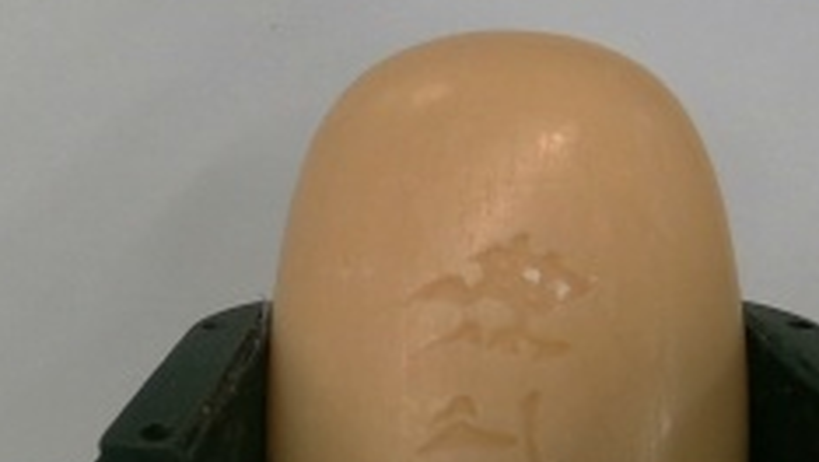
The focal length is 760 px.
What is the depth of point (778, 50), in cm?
16.5
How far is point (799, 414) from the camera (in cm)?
7.8
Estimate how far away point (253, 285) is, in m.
0.159
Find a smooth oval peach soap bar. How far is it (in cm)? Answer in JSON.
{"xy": [505, 453], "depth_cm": 7.5}
